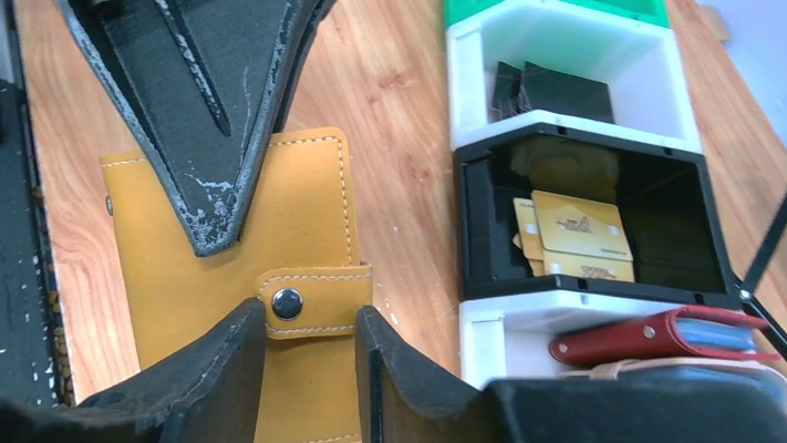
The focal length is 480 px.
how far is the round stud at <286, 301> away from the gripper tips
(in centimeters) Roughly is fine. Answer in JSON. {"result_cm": 1}
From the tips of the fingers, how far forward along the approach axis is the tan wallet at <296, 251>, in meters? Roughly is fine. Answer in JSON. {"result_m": 0.01}
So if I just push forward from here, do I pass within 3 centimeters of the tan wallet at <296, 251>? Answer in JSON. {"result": true}
